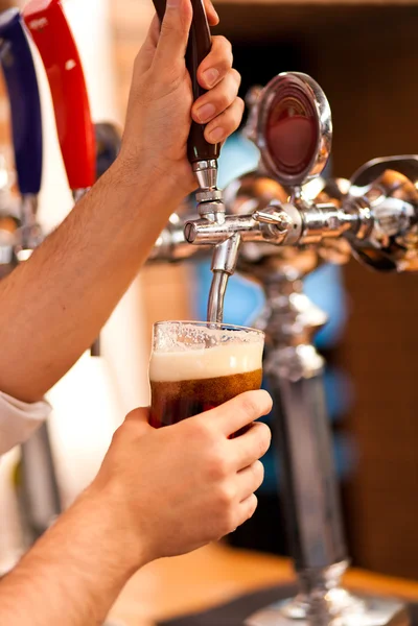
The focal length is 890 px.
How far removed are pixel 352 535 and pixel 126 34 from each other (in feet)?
8.64

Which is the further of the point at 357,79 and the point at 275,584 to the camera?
the point at 357,79

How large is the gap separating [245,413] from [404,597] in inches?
20.7

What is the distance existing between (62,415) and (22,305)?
0.31 metres

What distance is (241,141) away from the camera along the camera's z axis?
4.15 metres

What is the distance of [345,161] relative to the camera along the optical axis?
4219 mm

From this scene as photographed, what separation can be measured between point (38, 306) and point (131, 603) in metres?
0.52

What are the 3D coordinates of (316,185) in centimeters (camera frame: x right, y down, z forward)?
(10, -12, 82)

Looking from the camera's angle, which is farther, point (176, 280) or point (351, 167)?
point (351, 167)

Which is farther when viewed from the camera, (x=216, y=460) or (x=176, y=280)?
(x=176, y=280)

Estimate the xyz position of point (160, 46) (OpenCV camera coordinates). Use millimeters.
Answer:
(-40, -221, 732)

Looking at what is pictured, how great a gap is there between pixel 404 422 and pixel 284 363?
3.25 metres

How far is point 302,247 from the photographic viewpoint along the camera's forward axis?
0.81 m

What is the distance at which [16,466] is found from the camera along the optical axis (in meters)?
1.14

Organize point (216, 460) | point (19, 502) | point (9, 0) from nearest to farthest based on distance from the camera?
1. point (216, 460)
2. point (19, 502)
3. point (9, 0)

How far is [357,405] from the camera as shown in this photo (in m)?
4.14

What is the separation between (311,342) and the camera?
3.14ft

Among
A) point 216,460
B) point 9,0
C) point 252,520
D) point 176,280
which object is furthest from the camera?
point 252,520

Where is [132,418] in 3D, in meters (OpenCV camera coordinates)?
(-0.06, 0.08, 0.66)

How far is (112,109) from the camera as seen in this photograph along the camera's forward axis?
8.27ft

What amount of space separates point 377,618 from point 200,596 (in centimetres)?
38

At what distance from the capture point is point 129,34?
8.36 ft

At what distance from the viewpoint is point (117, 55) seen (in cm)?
254
